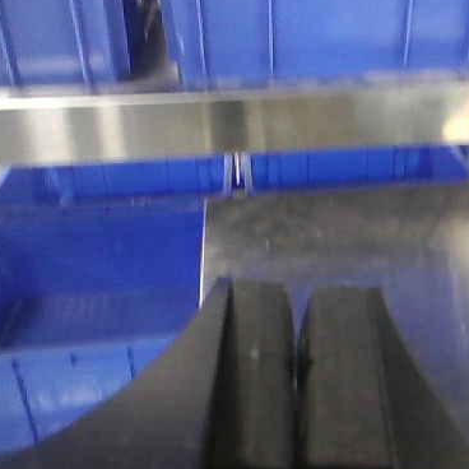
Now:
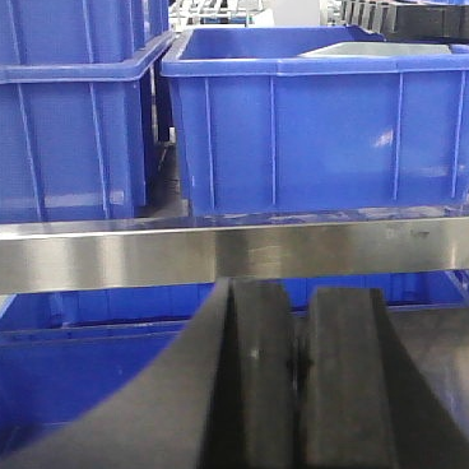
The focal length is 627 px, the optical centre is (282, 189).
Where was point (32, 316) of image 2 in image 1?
[28, 192]
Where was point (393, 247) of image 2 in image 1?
[401, 118]
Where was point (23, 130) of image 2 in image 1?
out of view
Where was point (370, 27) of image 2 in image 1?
out of view
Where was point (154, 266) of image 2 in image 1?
[142, 139]
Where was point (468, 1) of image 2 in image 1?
out of view
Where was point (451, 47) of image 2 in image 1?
out of view
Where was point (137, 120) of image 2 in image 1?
out of view
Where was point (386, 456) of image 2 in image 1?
on the gripper
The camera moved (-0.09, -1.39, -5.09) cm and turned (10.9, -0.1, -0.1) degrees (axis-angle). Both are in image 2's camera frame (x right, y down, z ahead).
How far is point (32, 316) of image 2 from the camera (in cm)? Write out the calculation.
In image 1: (28, 192)
Lens distortion: small
Without the rotation = (28, 192) rotated by (-10.9, 0.1, 0.1) degrees = (24, 312)
Disparity in x = 24 - 32 = -8 px, too small to triangulate
Depth: about 139.3 cm
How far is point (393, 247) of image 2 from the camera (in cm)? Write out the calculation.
In image 1: (401, 118)
Lens distortion: small
Without the rotation = (401, 118) rotated by (-10.9, 0.1, 0.1) degrees = (402, 238)
Disparity in x = 402 - 393 = 9 px, too small to triangulate
Depth: about 64.2 cm
